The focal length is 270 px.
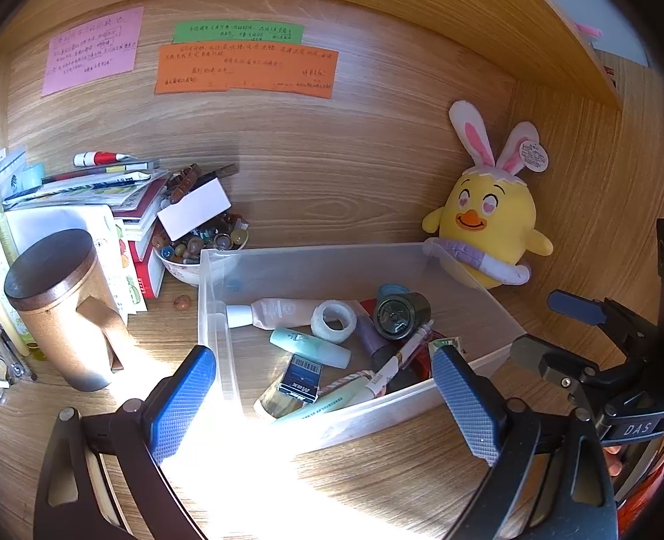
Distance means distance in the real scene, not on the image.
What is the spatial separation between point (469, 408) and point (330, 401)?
0.414 feet

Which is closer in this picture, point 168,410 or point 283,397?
point 168,410

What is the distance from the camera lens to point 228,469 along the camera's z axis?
0.459ft

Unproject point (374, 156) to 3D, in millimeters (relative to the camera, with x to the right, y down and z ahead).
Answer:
(58, -155, 344)

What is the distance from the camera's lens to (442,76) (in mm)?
289

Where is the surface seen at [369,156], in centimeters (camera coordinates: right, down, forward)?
(5.1, -15.3, 34.2)

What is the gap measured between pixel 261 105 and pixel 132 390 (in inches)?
12.47

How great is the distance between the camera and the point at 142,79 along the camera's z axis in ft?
0.615

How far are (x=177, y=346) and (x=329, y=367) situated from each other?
14.3 cm

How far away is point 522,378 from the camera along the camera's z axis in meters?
0.240

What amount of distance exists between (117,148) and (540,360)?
1.396 ft

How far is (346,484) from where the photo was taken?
14.7cm

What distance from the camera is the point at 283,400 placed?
0.573 ft

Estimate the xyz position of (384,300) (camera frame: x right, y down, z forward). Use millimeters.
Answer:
(46, 27, 234)

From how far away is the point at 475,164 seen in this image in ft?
1.202

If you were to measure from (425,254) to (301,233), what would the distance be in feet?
0.559

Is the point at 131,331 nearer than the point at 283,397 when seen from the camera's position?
No

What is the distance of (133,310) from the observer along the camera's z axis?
0.220 metres

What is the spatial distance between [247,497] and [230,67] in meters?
0.390

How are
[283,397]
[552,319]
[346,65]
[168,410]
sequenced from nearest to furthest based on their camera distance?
1. [168,410]
2. [283,397]
3. [346,65]
4. [552,319]

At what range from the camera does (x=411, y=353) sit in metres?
0.210

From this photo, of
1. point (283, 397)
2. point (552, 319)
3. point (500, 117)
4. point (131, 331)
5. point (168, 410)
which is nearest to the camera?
point (168, 410)
